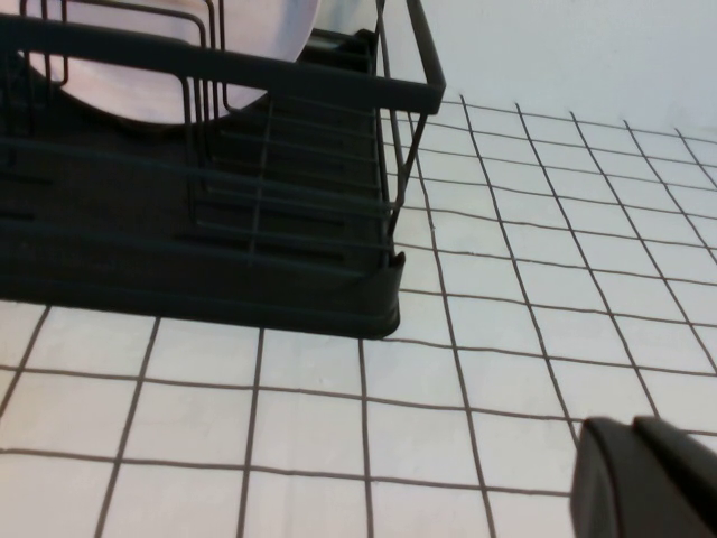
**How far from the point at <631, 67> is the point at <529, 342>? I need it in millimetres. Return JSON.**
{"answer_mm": 269}

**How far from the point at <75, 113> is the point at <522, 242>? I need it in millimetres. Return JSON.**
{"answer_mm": 249}

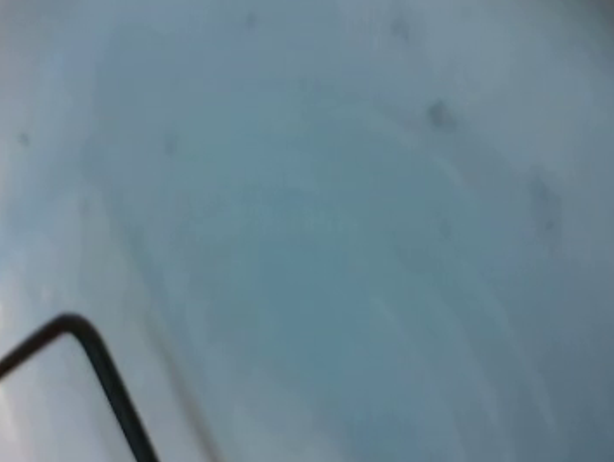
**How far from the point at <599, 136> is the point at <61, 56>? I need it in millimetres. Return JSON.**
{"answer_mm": 82}

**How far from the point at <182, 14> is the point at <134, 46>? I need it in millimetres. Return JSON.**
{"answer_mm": 11}

